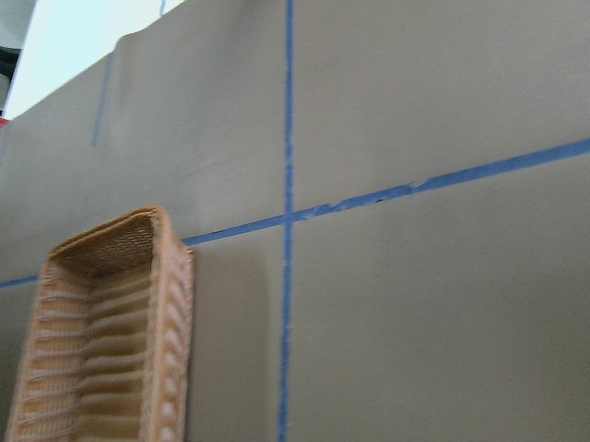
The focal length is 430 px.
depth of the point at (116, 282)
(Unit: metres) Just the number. 0.547
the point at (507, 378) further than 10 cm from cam Yes.
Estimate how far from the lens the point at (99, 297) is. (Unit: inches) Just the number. 22.0
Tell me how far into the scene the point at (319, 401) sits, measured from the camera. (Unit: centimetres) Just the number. 34.8
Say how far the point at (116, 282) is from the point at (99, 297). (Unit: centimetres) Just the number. 3.7
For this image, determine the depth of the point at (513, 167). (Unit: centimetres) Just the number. 31.3
